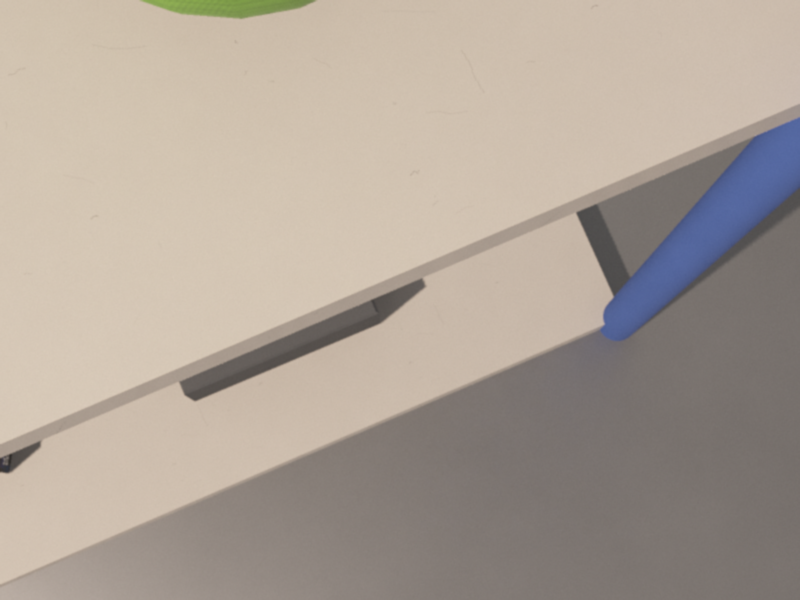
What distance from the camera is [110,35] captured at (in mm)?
278

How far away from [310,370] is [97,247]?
1.025 feet

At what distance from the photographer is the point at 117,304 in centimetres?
27.2

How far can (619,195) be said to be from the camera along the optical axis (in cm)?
60.6

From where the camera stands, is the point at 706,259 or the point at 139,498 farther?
the point at 139,498

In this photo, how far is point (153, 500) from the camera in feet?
1.897

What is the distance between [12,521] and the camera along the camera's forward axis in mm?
578

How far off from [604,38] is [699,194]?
0.337m

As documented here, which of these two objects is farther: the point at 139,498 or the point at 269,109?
the point at 139,498

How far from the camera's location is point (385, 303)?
23.09 inches

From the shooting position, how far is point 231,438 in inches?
22.87

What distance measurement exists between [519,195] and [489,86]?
1.8cm

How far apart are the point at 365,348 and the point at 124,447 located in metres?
0.086

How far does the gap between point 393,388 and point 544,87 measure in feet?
1.030

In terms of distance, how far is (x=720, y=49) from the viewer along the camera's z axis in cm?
27.7

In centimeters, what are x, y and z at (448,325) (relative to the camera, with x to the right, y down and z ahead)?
(1.6, 0.9, 58.5)

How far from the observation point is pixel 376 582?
0.589m

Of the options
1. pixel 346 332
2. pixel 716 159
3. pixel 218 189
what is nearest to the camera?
pixel 218 189

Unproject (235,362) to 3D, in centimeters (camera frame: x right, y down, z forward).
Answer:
(-5.2, 2.0, 55.4)

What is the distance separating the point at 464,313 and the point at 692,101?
1.027 ft

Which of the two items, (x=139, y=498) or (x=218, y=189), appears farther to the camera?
(x=139, y=498)

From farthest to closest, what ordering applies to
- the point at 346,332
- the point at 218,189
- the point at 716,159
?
the point at 716,159 → the point at 346,332 → the point at 218,189

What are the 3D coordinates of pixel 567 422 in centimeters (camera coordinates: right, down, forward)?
(5.7, 4.2, 59.6)
